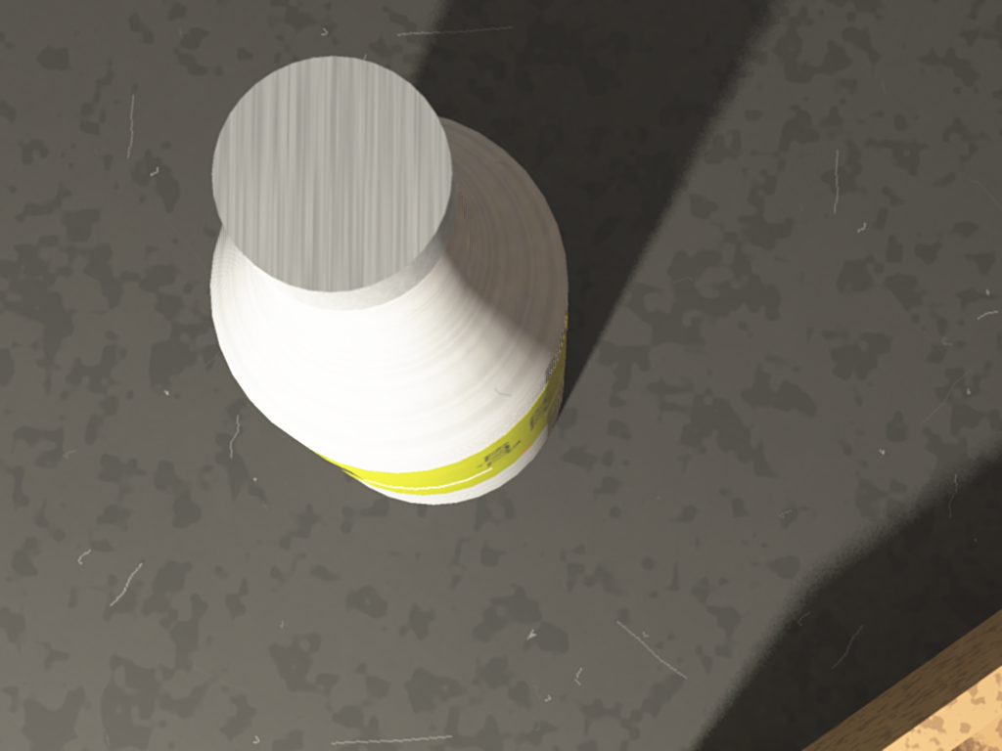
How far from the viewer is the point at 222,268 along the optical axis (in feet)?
1.159

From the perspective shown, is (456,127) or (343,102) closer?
(343,102)

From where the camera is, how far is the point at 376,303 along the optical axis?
11.12 inches

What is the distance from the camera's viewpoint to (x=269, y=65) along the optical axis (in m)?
0.508

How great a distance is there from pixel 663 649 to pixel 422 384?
0.575 ft

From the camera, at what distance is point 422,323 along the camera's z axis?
312 millimetres

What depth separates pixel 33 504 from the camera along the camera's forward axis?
1.634 ft

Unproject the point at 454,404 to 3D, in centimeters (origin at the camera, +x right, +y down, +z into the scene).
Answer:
(-0.7, 0.5, 34.4)

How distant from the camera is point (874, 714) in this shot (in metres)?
0.466

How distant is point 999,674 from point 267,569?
0.170 metres

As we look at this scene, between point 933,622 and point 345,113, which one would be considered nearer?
point 345,113

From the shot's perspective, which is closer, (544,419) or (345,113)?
(345,113)

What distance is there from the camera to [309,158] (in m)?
0.270

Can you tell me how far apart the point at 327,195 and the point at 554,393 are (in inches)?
6.38

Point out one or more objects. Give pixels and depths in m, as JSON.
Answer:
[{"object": "bottle", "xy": [387, 282], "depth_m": 0.270}]

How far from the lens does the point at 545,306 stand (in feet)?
1.154

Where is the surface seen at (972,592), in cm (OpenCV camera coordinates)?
(10.7, 4.9, 49.1)

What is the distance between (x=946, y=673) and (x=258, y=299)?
19.4 centimetres
